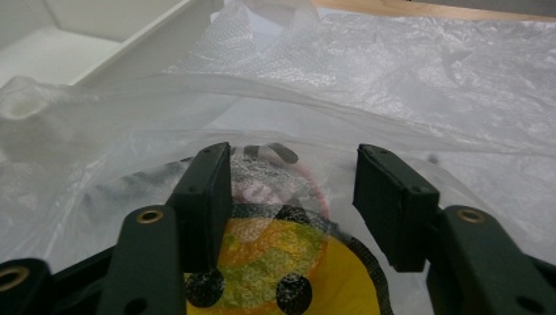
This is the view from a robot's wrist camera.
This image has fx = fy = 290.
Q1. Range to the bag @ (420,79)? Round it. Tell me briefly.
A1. The bag @ (420,79) appears at a camera distance of 10 inches.

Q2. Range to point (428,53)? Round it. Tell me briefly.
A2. Point (428,53) appears at a camera distance of 11 inches.

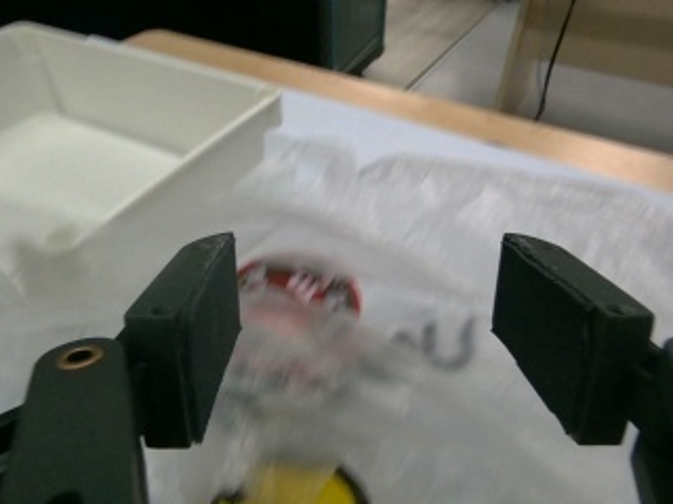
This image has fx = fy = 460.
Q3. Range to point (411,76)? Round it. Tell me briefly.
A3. Point (411,76) appears at a camera distance of 79 inches.

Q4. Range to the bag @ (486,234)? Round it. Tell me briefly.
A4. The bag @ (486,234) appears at a camera distance of 13 inches.

